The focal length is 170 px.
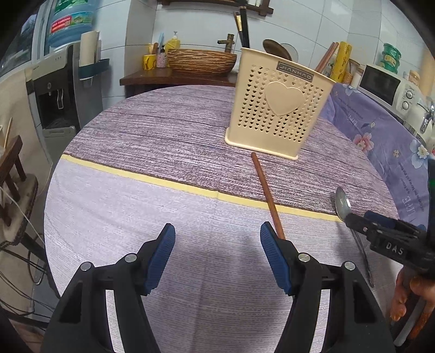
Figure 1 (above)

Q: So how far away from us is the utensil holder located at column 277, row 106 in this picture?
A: roughly 207mm
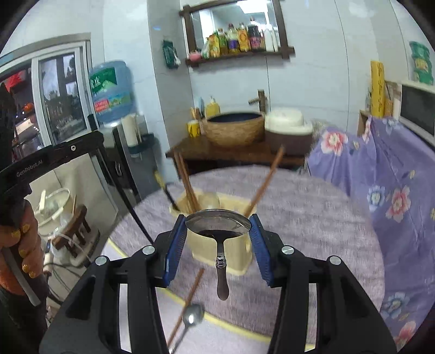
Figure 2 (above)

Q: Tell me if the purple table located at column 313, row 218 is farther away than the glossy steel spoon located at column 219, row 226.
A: yes
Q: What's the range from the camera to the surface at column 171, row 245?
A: roughly 85mm
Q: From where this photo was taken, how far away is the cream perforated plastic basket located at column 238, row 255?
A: roughly 266mm
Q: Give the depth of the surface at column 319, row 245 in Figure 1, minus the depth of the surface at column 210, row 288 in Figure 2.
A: -131mm
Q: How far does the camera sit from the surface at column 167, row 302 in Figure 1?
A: roughly 101mm
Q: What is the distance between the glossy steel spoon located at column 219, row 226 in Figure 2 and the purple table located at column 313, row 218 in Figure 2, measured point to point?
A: roughly 393mm
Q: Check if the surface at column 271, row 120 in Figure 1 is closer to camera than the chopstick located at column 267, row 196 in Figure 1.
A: no
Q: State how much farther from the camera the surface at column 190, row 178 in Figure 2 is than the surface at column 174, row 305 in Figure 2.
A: roughly 421mm
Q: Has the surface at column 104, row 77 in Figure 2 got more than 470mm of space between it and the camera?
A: yes
